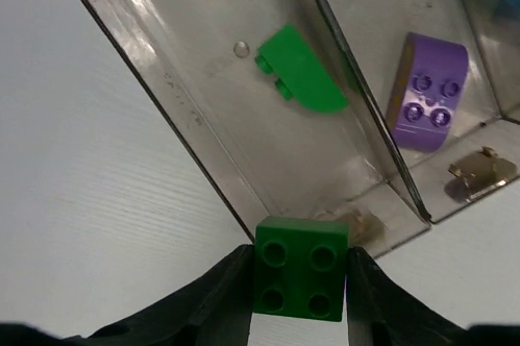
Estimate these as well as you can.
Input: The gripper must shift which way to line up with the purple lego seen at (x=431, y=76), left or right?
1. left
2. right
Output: 2
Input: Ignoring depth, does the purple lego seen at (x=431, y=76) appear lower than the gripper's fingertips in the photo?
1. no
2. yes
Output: 1
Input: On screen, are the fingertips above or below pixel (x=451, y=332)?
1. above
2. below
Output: 1
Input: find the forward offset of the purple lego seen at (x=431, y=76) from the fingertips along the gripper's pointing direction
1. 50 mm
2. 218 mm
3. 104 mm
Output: 3
